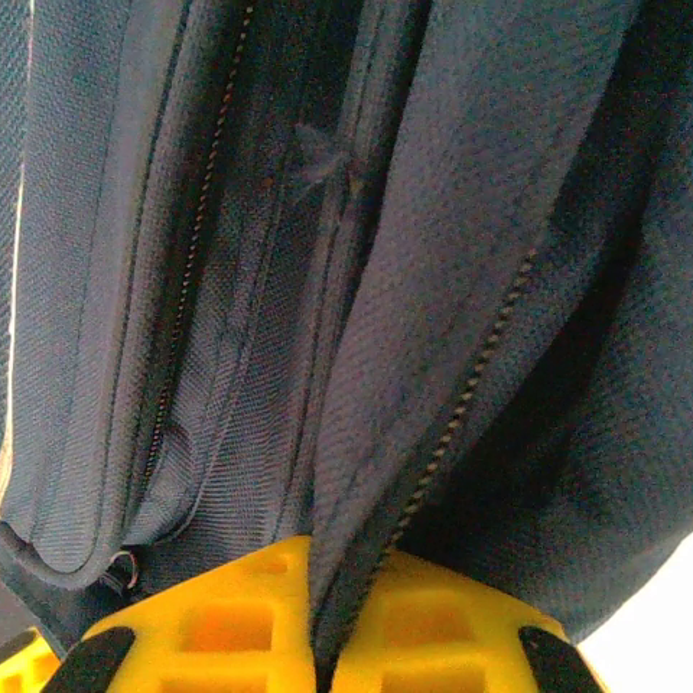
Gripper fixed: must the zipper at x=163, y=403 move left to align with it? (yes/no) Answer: no
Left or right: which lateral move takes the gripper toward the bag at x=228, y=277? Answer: left
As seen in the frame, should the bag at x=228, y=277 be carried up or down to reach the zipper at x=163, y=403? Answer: down
